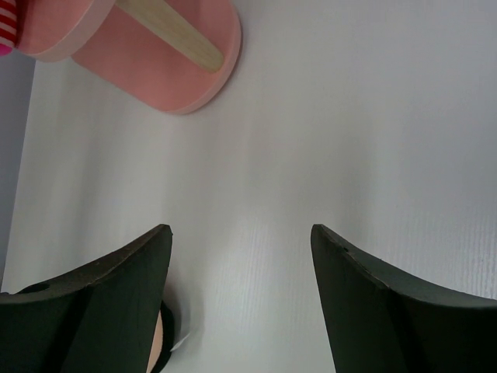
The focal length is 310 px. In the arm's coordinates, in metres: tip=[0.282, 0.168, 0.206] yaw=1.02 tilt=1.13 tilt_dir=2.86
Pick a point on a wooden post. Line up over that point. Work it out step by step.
Wooden post: pixel (156, 15)
Where the gripper would land: (332, 238)
Offset right in the picture ≈ -0.121 m
Offset up in the picture ≈ 0.205 m
Picture right, in the arm's axes = (cos(yaw), sin(yaw)) = (cos(1.02), sin(1.02)) = (0.523, 0.852)
Picture up, in the arm's axes = (-sin(yaw), cos(yaw)) = (-0.852, 0.523)
Move = offset right × picture right + offset up × picture up = -0.121 × (0.523, 0.852) + 0.205 × (-0.852, 0.523) = (-0.238, 0.004) m
Goal = tip + move = (0.282, 0.168) + (-0.238, 0.004) = (0.044, 0.172) m
Length of the move = √((-0.238)² + 0.004²) = 0.238 m
Lined up before moving (within 0.02 m)? 0.238 ≥ 0.02, so no
